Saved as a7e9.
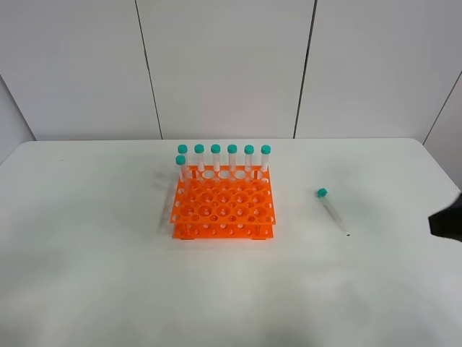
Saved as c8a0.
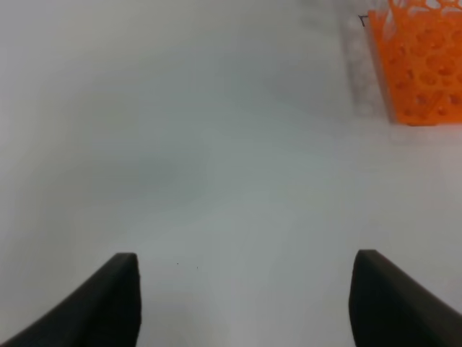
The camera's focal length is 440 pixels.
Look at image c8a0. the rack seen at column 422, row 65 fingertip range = 38.0 cm
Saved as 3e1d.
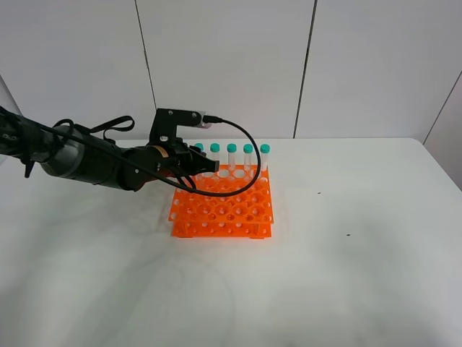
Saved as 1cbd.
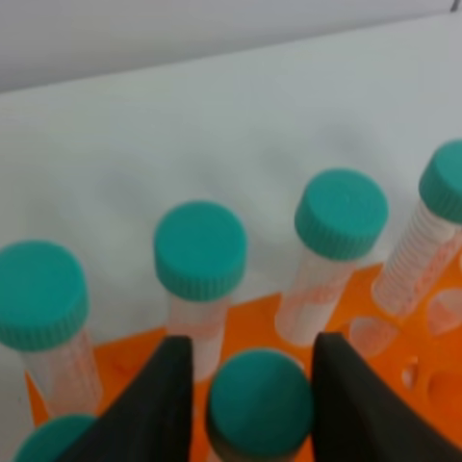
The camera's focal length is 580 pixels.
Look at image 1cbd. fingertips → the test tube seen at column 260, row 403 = 1.9 cm
